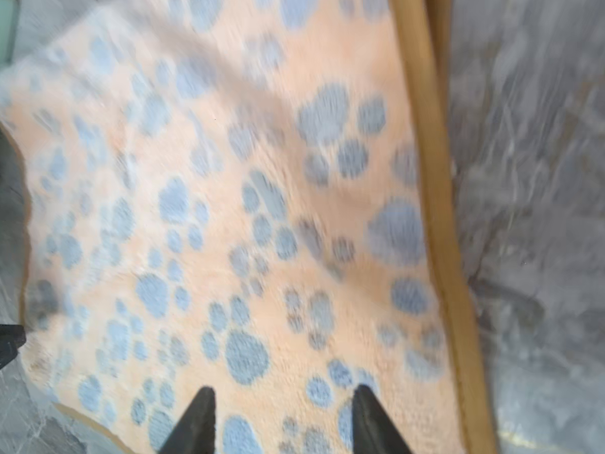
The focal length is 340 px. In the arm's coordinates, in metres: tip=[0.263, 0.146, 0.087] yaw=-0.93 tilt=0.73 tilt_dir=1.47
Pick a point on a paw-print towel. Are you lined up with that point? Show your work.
Paw-print towel: pixel (209, 124)
Spot straight below the gripper: (364, 330)
Gap right in the image ≈ -0.083 m
Gap up in the image ≈ 0.094 m
Image right, in the arm's axes = (cos(yaw), sin(yaw)) = (cos(-0.93), sin(-0.93)) = (0.598, -0.802)
Image up, in the arm's axes = (-sin(yaw), cos(yaw)) = (0.802, 0.598)
Move = gap right × image right + gap up × image up = -0.083 × (0.598, -0.802) + 0.094 × (0.802, 0.598) = (0.026, 0.123) m
Goal = tip + move = (0.263, 0.146) + (0.026, 0.123) = (0.289, 0.269) m
Distance to move = √(0.026² + 0.123²) = 0.126 m
Lined up (within 0.02 m)? 0.126 ≥ 0.02, so no
